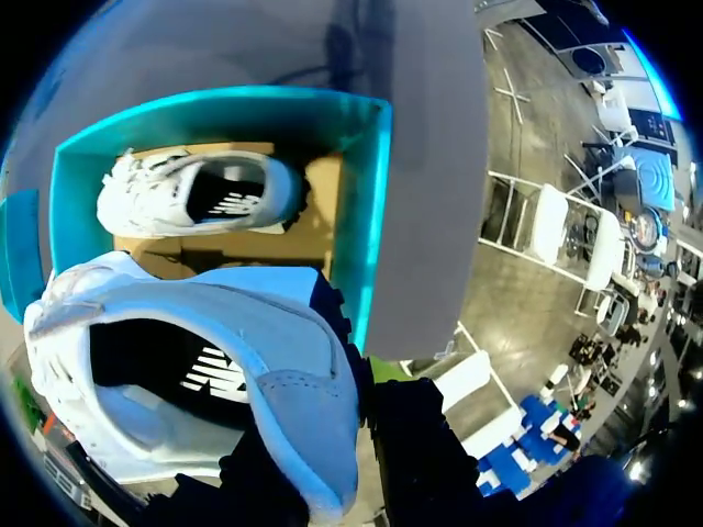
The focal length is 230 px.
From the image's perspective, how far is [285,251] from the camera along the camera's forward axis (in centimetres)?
28.4

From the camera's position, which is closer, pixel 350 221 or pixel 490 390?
pixel 350 221

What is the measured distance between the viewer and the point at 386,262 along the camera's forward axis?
32.5 centimetres

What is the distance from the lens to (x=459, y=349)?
57.40 inches

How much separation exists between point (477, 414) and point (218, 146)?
313.0 centimetres

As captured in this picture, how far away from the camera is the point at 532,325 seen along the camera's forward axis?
5.614ft

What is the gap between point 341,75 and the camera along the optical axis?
233 millimetres

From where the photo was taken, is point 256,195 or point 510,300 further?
point 510,300

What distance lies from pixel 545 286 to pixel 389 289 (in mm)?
2163

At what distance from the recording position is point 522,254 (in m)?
1.018

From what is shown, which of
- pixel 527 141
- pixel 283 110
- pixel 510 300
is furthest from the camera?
pixel 510 300

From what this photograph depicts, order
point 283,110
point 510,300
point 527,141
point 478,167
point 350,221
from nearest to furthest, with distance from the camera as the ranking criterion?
point 283,110
point 350,221
point 478,167
point 527,141
point 510,300

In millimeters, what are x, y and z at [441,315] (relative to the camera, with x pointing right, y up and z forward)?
(158, -81, 376)

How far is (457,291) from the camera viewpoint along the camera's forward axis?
37.0 centimetres

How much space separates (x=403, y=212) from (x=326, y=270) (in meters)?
0.132

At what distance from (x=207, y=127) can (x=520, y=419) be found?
1.558 m

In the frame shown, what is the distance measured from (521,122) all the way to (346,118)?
1.797 meters

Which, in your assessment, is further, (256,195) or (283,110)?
(256,195)

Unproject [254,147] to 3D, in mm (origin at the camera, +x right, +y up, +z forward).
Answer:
(-116, 148, 238)

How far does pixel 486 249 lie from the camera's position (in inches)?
50.93

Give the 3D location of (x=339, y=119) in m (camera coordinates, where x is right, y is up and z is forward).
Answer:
(-0.008, 0.124, 0.164)

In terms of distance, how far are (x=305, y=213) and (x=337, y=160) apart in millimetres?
77

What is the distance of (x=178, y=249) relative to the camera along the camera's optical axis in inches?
9.88
